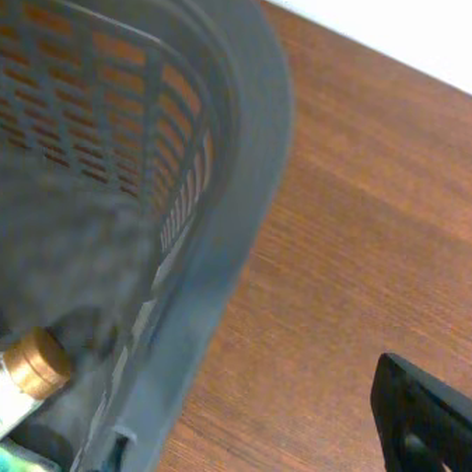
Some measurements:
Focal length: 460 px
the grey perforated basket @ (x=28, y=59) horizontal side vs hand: left
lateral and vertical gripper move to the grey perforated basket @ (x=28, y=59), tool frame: left by 3.3 inches; up by 1.7 inches
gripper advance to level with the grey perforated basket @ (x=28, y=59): 7.3 inches
